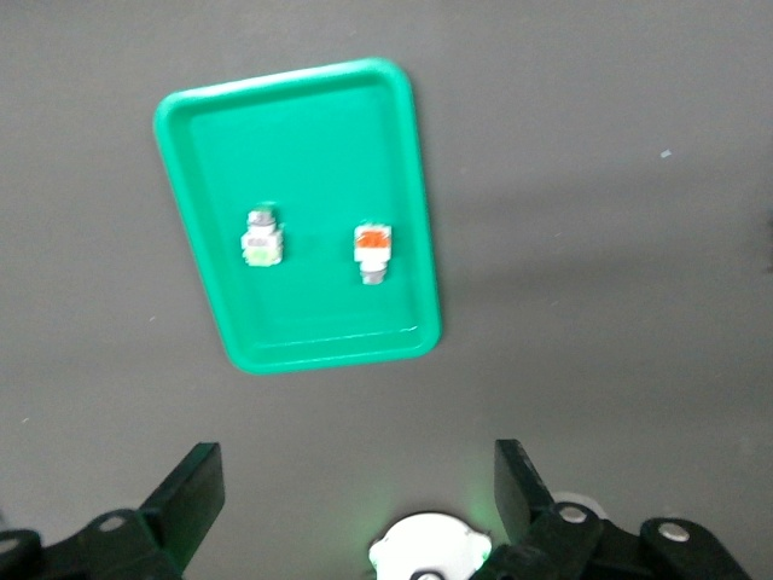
Point to the tray. Not visible? Then just say "null".

(315,351)

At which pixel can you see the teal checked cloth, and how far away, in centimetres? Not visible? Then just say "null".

null

